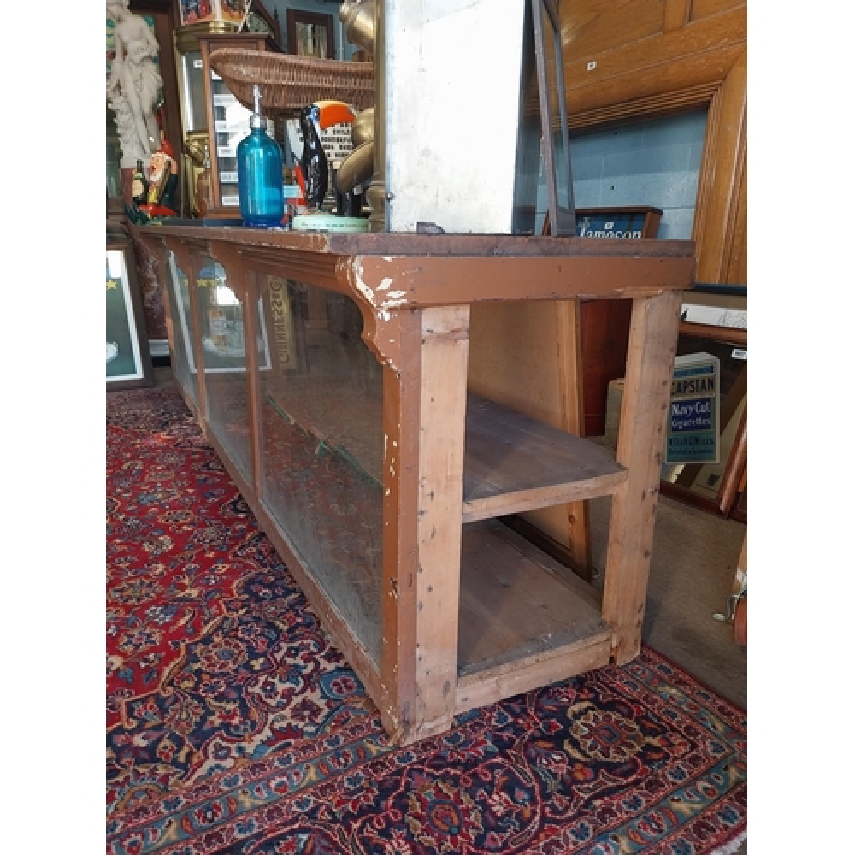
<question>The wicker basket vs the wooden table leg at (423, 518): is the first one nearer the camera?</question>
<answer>No</answer>
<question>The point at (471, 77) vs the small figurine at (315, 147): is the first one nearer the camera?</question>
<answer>Yes</answer>
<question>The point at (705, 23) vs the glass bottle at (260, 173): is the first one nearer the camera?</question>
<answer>No</answer>
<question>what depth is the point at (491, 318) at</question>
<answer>About 2.17 m</answer>
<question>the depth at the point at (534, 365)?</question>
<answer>About 2.07 m</answer>
